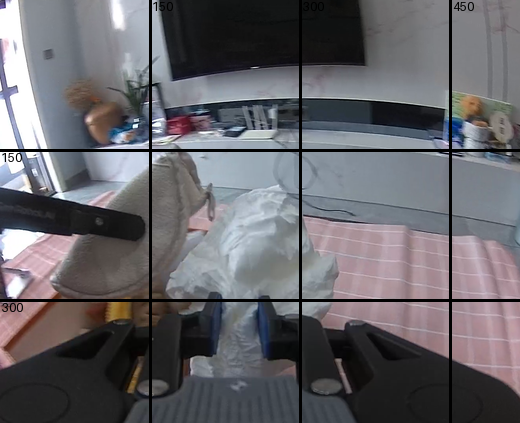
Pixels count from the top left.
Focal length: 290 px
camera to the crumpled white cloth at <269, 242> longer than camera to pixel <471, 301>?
nope
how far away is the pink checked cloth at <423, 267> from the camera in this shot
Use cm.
45.4 centimeters
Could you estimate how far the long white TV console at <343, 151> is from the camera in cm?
142.7 centimeters
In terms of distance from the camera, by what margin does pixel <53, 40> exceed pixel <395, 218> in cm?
48.3 centimeters
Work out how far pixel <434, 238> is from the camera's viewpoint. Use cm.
51.8 centimeters
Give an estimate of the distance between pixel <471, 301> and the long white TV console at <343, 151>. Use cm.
115.1 centimeters
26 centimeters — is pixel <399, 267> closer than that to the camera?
nope
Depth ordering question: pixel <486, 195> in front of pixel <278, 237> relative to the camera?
nope
